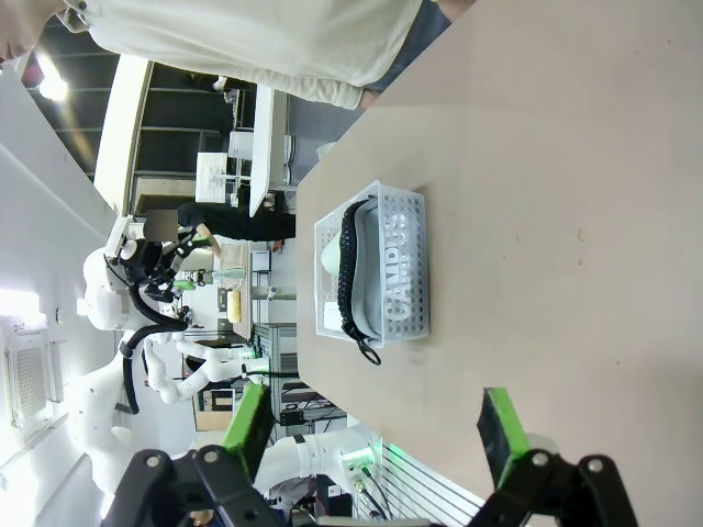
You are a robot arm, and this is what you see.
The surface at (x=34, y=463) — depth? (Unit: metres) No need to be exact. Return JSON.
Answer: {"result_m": 1.88}
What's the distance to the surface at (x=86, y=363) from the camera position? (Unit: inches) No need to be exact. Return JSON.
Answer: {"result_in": 125}
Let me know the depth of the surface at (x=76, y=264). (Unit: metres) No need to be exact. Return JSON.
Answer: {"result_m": 3.07}
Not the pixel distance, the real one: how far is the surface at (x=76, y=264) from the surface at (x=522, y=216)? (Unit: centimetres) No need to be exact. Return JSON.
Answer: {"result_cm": 385}
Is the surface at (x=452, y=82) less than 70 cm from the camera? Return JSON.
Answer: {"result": true}
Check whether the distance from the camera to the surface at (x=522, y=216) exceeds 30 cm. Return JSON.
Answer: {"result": true}
